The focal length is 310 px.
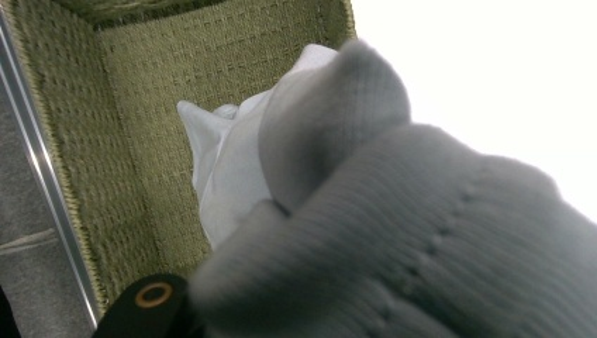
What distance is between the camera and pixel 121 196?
307mm

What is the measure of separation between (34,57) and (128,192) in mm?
143

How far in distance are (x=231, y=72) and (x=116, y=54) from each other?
12.8 cm

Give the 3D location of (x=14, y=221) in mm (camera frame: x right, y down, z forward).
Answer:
(-945, 175, 1010)

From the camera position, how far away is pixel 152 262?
1.113ft

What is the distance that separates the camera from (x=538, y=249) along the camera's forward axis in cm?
5.6

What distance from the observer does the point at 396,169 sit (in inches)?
2.61

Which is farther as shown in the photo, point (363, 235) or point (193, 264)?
point (193, 264)

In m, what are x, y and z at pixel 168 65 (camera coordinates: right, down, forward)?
(-0.144, -0.115, 0.337)

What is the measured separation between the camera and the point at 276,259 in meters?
0.065

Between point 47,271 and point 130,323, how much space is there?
131.4cm

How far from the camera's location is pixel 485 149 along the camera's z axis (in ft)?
1.184

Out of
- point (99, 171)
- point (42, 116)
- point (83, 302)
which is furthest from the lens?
point (83, 302)

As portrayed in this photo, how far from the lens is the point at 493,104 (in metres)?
0.355

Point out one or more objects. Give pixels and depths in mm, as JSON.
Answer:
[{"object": "grey garment", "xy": [423, 238], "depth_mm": 61}]

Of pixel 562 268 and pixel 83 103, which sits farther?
pixel 83 103

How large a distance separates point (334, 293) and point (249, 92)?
0.307 metres

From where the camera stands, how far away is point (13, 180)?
3.257ft
